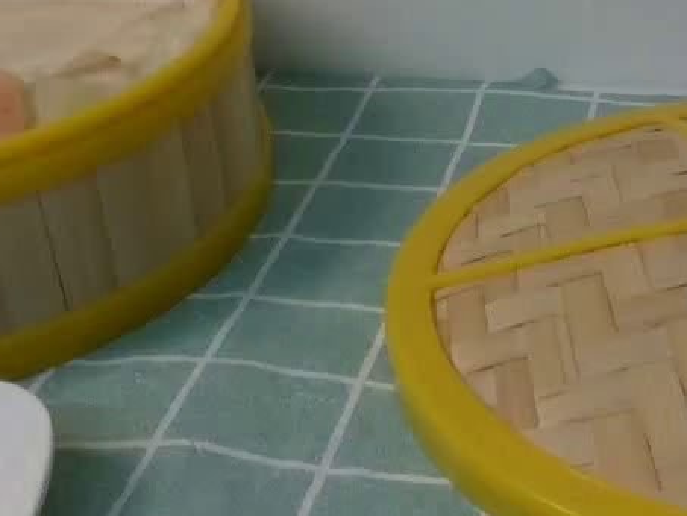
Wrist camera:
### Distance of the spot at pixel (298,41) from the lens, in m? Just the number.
0.593

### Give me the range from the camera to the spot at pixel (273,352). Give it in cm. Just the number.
42.0

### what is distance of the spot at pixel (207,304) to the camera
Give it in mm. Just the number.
450

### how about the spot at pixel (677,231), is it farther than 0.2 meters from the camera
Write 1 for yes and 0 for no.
1

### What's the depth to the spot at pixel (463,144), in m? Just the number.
0.528

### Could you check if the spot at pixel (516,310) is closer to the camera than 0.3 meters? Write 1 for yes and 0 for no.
0

